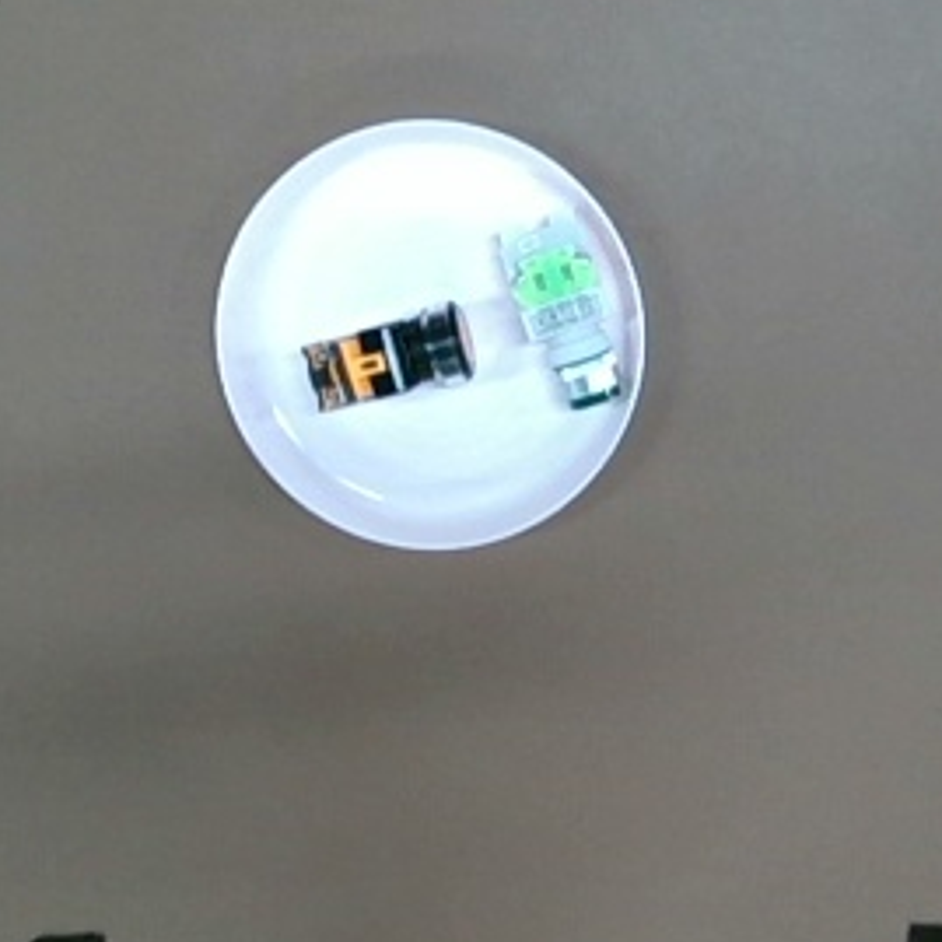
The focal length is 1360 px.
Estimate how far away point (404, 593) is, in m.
0.618
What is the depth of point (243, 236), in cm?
57.3
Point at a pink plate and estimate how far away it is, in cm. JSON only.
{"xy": [435, 492], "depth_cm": 60.6}
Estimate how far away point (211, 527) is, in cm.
61.4
